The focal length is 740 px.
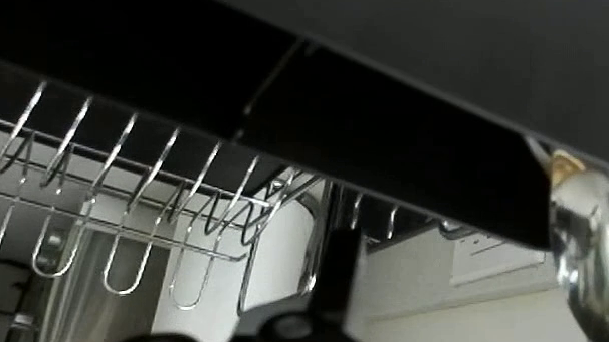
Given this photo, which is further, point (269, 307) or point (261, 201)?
point (261, 201)

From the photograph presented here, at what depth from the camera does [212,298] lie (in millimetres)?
693

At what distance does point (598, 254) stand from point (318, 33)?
0.090 m

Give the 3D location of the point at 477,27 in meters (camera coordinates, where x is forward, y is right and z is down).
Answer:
(0.151, 0.036, -0.030)

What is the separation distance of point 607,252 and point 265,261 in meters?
0.532

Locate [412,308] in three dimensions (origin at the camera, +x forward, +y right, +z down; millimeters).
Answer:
(734, 109, 139)

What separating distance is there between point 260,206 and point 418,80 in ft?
1.459

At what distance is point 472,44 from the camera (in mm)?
149

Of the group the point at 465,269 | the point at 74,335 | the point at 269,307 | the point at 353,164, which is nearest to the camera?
the point at 353,164

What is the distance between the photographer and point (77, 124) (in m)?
0.452

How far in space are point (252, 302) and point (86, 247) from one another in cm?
35.3

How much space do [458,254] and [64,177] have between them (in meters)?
0.339

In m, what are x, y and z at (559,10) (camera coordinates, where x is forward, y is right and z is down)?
(0.163, 0.058, -0.037)

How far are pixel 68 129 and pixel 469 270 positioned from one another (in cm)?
35.2

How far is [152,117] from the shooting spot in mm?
183

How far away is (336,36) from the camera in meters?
0.137

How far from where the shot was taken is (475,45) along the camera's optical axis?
150mm

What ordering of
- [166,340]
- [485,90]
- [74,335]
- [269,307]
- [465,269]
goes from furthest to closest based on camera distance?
[74,335] → [465,269] → [269,307] → [485,90] → [166,340]

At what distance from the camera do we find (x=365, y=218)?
490 mm

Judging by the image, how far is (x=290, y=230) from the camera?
2.391 feet

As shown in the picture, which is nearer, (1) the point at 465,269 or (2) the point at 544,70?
(2) the point at 544,70

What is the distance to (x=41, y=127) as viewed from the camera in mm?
507
